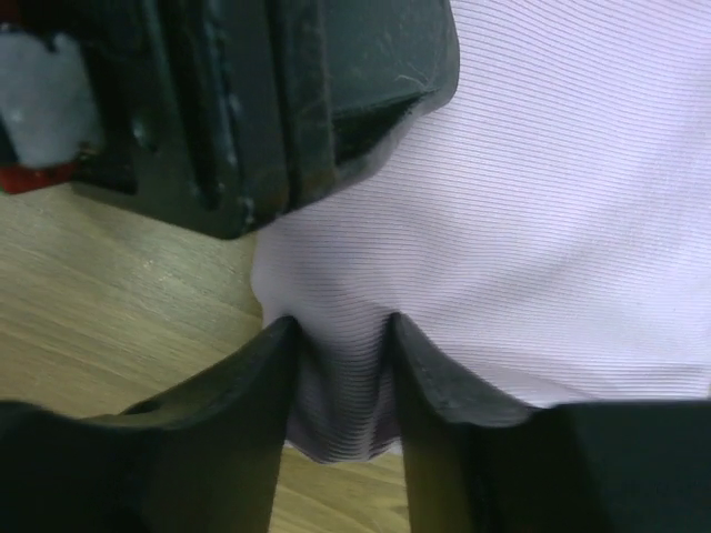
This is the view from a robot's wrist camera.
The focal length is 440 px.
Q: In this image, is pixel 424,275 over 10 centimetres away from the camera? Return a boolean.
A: true
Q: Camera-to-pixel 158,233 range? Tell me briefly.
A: 14.6 centimetres or so.
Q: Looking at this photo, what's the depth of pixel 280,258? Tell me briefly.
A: Its depth is about 13.3 centimetres.
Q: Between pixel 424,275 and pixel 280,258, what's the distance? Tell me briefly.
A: The distance is about 4.7 centimetres.
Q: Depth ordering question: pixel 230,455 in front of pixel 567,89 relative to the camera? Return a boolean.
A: true
